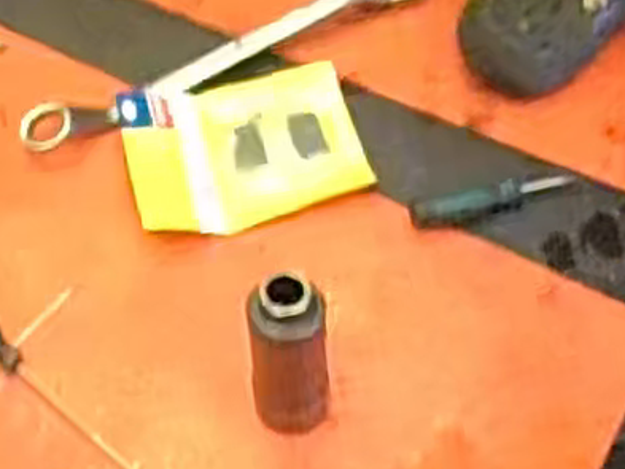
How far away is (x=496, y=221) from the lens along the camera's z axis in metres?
0.951

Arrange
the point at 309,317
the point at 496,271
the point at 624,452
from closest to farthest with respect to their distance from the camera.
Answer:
the point at 309,317 → the point at 624,452 → the point at 496,271

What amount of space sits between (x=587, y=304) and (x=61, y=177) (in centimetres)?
44.2

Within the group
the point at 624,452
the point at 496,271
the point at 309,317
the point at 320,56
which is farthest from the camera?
the point at 320,56

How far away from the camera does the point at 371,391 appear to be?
85.7cm

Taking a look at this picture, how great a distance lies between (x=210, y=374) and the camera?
0.869 metres

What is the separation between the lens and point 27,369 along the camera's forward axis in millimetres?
861

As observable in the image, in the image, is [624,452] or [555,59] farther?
[555,59]

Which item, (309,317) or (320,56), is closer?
(309,317)

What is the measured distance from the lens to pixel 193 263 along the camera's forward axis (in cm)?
93.2

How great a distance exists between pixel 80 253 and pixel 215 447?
0.204m

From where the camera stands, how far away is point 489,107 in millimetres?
1034

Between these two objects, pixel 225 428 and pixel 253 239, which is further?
pixel 253 239

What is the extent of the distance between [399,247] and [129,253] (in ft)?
0.717

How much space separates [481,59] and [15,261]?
0.444m

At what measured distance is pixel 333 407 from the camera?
33.39 inches

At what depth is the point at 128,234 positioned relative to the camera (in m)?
0.943

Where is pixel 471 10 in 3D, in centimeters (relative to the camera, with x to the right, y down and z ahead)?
(14.7, -20.7, 107.0)

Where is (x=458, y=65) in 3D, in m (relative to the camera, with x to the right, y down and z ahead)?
(0.133, -0.154, 1.056)

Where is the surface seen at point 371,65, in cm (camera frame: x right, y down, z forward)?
(5.4, -15.5, 106.1)

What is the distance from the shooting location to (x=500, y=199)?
951mm

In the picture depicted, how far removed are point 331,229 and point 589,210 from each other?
208 millimetres

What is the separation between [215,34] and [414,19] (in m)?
0.191
